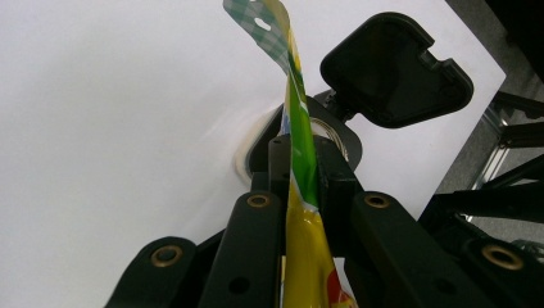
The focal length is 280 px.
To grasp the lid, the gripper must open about 71 millimeters.
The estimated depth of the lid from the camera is 158 millimeters.
